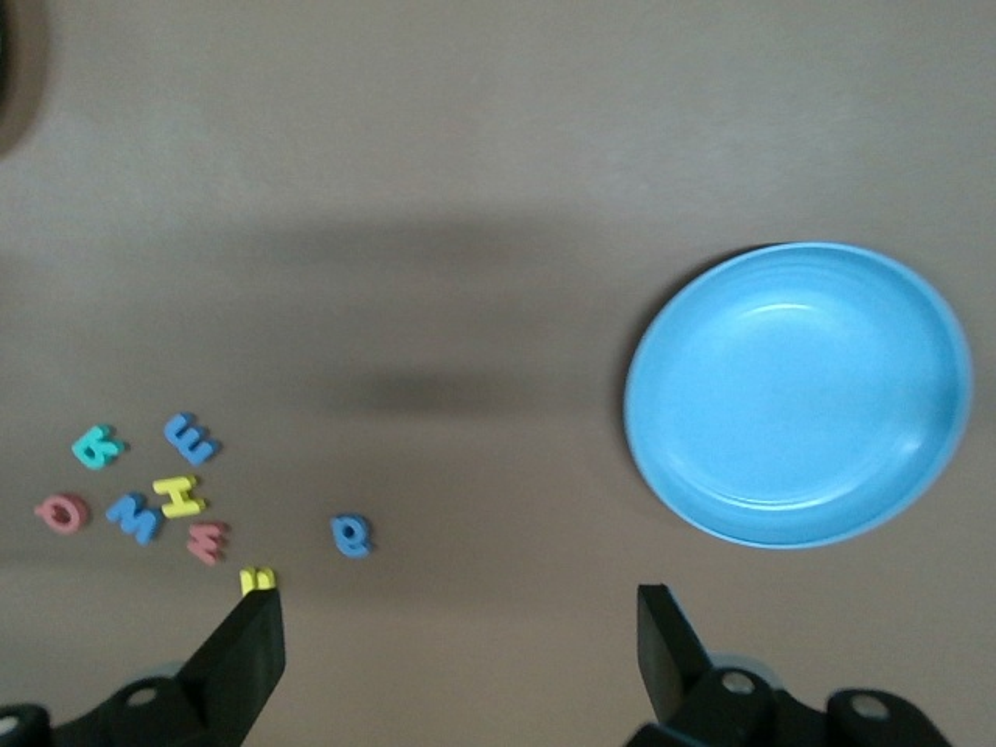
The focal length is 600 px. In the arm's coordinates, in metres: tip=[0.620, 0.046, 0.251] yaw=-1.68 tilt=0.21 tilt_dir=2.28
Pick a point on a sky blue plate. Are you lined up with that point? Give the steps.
Sky blue plate: pixel (800, 382)
Going straight down, the gripper lands at: (535, 364)
Gap right in the picture ≈ 0.170 m
Gap up in the picture ≈ -0.007 m
Picture right, in the arm's axes = (cos(yaw), sin(yaw)) = (cos(-1.68), sin(-1.68)) = (-0.109, -0.994)
Picture up, in the arm's axes = (-sin(yaw), cos(yaw)) = (0.994, -0.109)
Move = gap right × picture right + gap up × picture up = 0.170 × (-0.109, -0.994) + (-0.007) × (0.994, -0.109) = (-0.025, -0.168) m
New position = tip + move = (0.620, 0.046) + (-0.025, -0.168) = (0.595, -0.122) m
Length of the move = √((-0.025)² + (-0.168)²) = 0.170 m
Lined up (within 0.02 m)? 0.170 ≥ 0.02, so no
